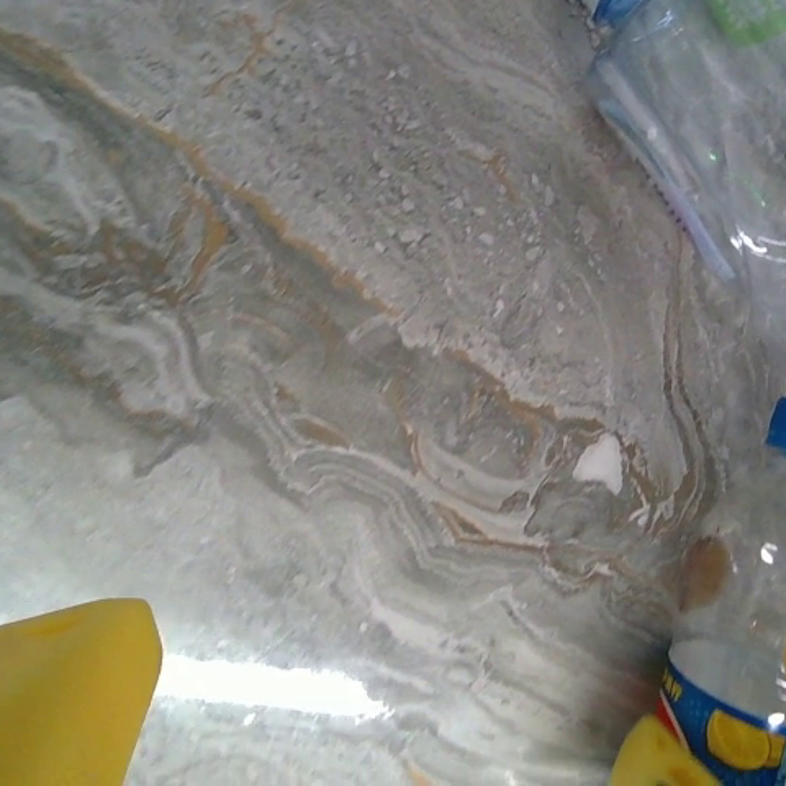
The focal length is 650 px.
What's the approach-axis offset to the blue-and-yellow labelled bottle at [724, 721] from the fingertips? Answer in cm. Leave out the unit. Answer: 6.3
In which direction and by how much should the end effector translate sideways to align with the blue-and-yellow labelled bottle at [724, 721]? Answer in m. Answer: 0.077 right
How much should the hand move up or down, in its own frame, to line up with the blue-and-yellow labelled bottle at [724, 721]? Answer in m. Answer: 0.100 down
